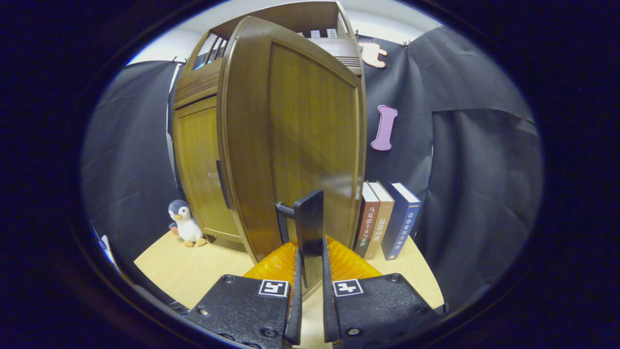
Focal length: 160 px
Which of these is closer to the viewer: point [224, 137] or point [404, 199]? point [224, 137]
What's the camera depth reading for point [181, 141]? 34.5 centimeters
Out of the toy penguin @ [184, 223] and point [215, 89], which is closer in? point [215, 89]
